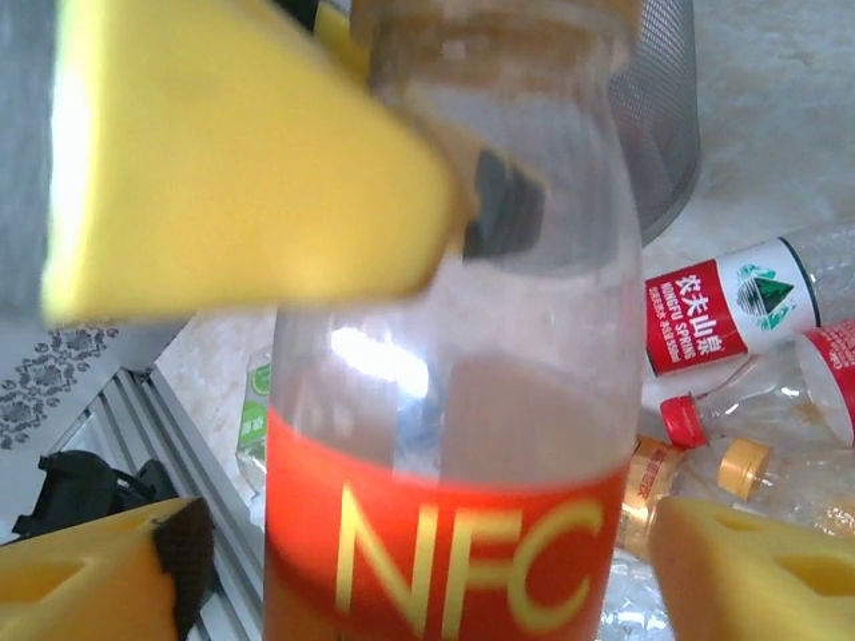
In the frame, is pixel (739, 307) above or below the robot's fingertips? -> Above
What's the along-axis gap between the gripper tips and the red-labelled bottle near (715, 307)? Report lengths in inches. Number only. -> 8.1
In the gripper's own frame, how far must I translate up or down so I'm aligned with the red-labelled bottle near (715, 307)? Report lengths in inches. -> 1.9 down
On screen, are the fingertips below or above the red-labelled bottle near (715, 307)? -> Below
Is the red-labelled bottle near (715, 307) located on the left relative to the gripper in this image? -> Nope
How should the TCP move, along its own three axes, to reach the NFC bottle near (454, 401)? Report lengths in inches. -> 0.1 right, 1.4 up, 0.5 back
